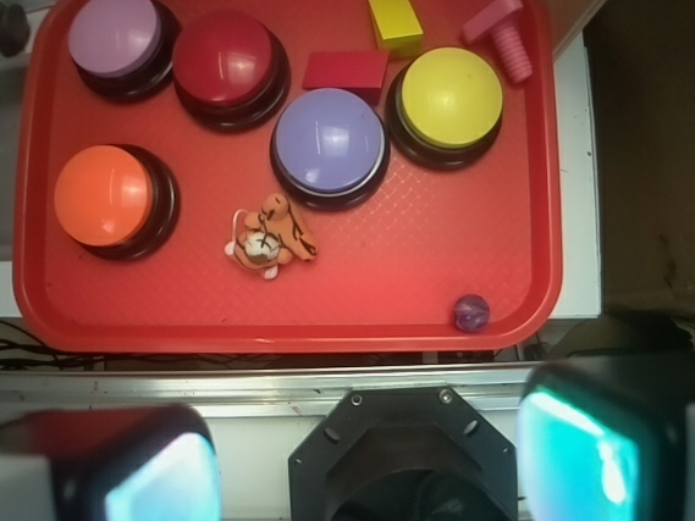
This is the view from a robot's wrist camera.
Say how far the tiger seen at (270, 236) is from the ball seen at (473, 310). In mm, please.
146 millimetres

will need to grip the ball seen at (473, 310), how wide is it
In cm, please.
2.4 centimetres

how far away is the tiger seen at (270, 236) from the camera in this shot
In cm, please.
26.5 centimetres

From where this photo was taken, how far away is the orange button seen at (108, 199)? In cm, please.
25.8 centimetres

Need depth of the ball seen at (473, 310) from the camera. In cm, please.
27.9 centimetres

